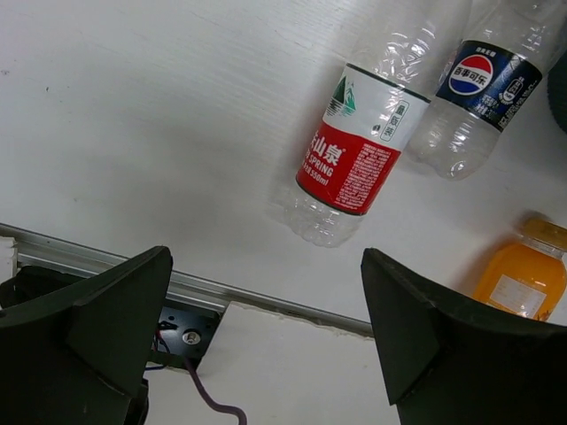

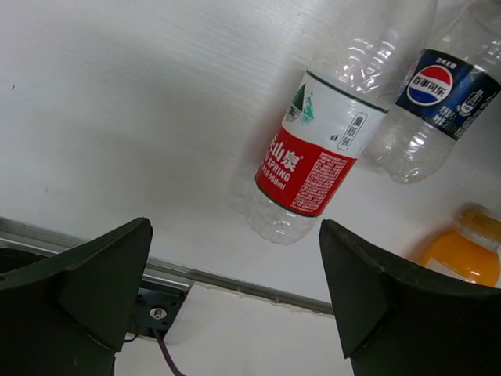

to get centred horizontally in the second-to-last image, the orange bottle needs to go left.
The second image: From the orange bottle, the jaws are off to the left as seen in the photo.
